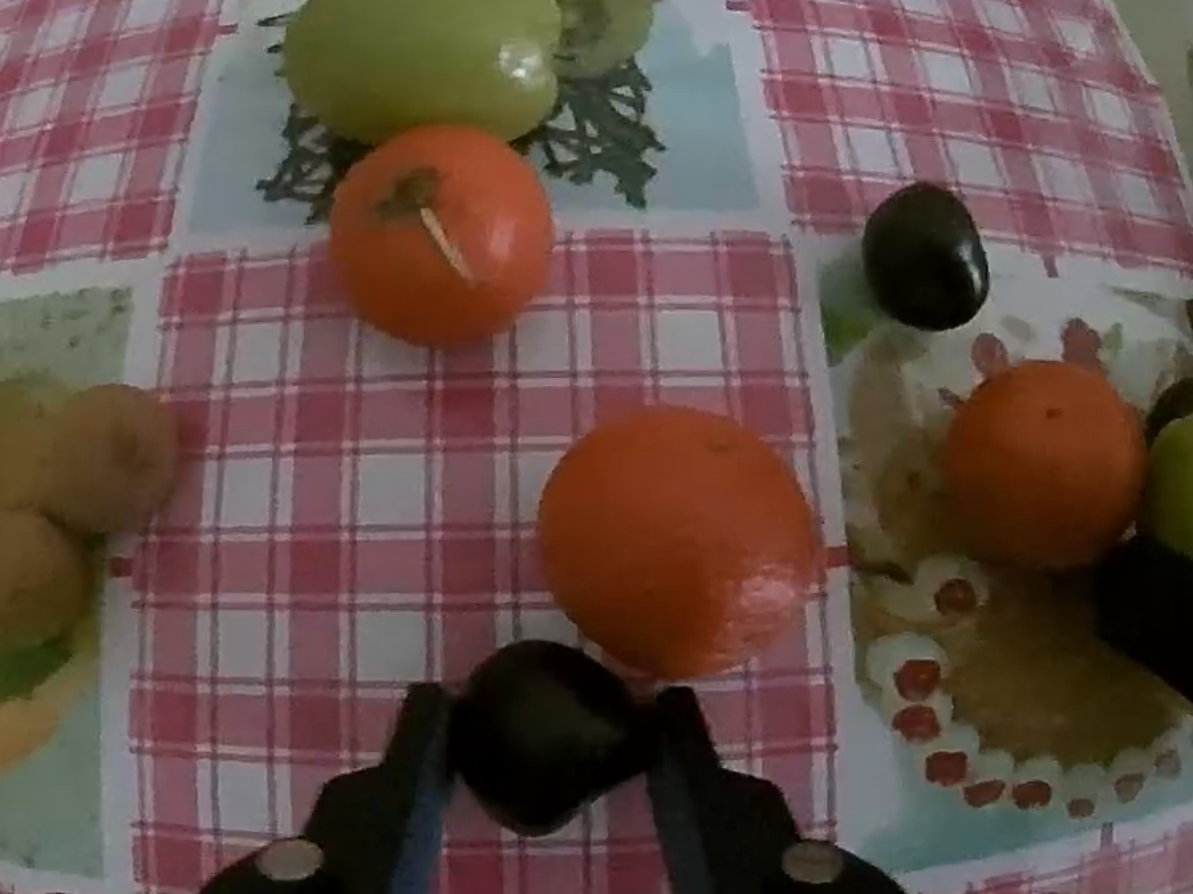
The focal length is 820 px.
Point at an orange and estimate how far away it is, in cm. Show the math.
Pixel: (677, 531)
Edge pixels: (588, 433), (765, 645)
Size in pixels = sqrt((765 - 588)**2 + (645 - 433)**2) = 276 px
Real size ~ 3.8 cm
Distance from the camera = focal length * real size / size in pixels = 820 * 3.8 / 276 = 11.3 cm
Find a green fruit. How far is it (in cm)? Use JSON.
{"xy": [412, 40], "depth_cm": 12.1}
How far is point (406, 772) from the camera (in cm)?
9.6
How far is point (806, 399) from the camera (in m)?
0.141
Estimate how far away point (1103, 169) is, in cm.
15.4
